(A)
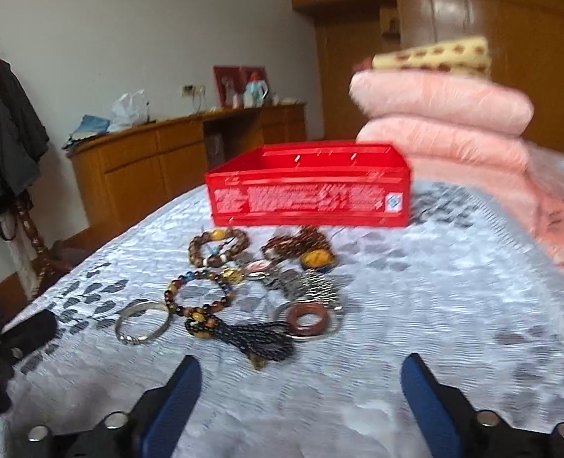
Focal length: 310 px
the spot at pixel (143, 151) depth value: 160 centimetres
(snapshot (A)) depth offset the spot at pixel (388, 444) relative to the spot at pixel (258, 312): -11 centimetres
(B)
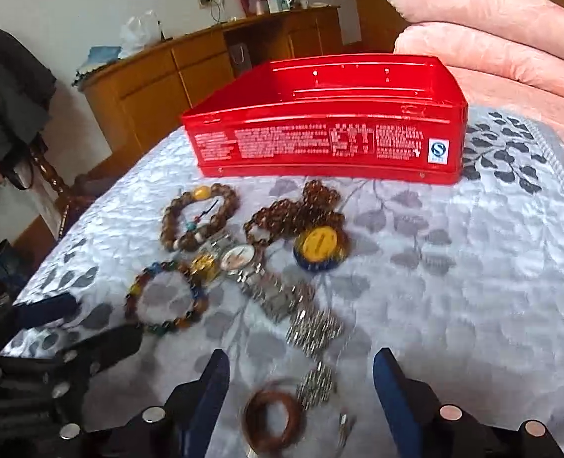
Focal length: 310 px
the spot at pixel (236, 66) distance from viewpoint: 180 centimetres
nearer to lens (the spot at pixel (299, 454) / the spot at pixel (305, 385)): the spot at pixel (299, 454)
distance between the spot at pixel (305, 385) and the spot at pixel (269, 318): 4 centimetres
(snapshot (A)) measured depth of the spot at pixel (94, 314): 23 centimetres
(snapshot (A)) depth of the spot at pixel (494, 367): 13 centimetres
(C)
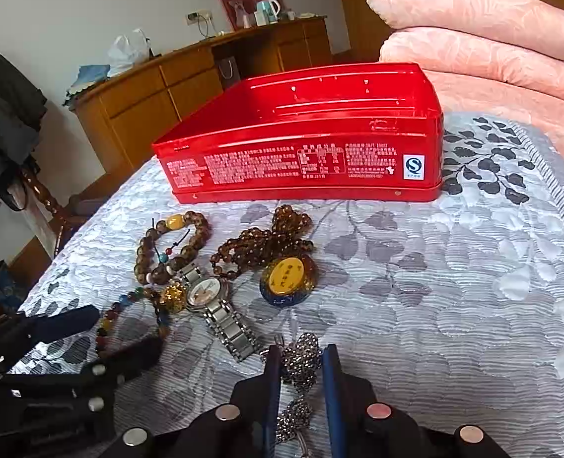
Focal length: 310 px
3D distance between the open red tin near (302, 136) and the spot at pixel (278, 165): 3 centimetres
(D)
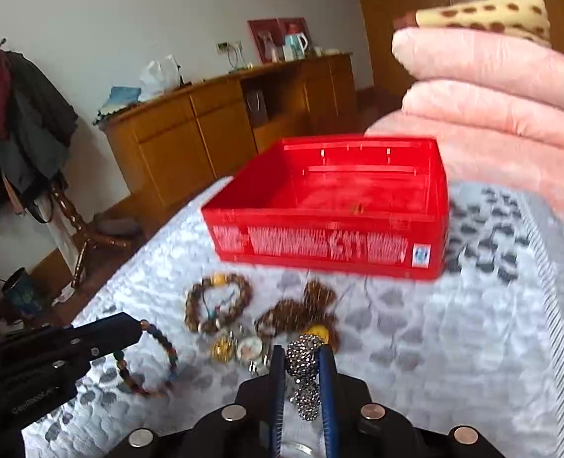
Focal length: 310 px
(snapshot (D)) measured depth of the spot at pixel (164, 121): 151 centimetres
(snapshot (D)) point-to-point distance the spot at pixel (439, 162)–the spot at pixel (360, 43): 397 centimetres
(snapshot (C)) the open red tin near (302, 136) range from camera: 21 centimetres
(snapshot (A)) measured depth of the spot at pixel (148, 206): 168 centimetres
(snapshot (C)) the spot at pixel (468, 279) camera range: 15 centimetres
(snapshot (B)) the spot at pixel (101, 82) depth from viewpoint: 125 centimetres
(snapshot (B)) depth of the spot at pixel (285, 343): 15 centimetres
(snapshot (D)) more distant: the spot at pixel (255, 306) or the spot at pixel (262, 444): the spot at pixel (255, 306)
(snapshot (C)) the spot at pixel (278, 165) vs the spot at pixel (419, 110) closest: the spot at pixel (278, 165)
